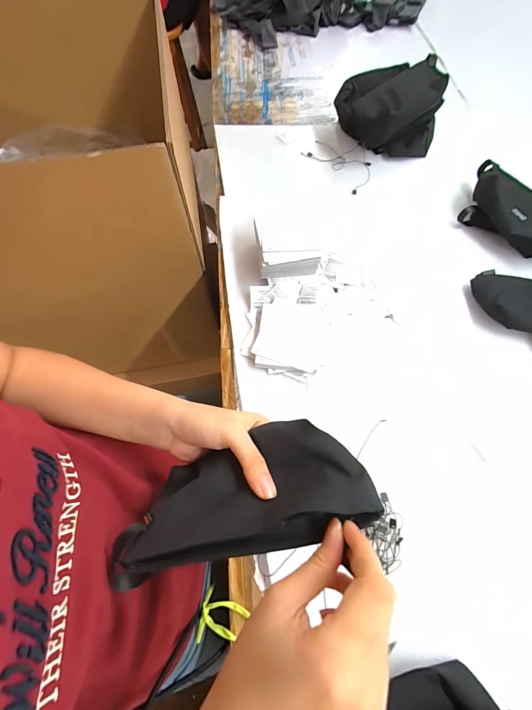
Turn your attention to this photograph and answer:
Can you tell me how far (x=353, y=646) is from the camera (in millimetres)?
143

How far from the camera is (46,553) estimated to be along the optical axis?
20.3cm

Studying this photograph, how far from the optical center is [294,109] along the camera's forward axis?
774mm

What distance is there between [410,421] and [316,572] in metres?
0.284

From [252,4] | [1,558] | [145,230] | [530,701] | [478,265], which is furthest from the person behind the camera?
[252,4]

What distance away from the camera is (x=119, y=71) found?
836 mm

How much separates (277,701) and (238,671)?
3.2 cm

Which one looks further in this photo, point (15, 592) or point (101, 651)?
point (101, 651)

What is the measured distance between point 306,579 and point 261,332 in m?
0.317

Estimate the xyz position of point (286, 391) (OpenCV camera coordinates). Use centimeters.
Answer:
(2.9, 5.3, 43.9)

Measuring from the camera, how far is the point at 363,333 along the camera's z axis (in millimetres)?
468

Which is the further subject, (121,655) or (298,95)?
(298,95)

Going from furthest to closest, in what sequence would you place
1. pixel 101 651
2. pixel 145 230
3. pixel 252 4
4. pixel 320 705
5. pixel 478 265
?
pixel 252 4 → pixel 478 265 → pixel 145 230 → pixel 101 651 → pixel 320 705

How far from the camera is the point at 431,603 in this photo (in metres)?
0.330

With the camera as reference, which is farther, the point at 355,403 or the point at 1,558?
the point at 355,403

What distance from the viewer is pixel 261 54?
0.910 metres

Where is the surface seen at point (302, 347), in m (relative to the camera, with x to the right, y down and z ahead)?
(0.053, -0.012, 0.445)

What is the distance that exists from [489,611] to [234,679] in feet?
1.074

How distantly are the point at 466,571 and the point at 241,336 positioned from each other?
40.3cm

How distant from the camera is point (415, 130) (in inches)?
25.58

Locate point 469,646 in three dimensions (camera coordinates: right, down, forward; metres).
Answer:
(0.210, 0.301, 0.314)

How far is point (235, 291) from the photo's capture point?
50.3 cm

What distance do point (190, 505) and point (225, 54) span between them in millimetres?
1232
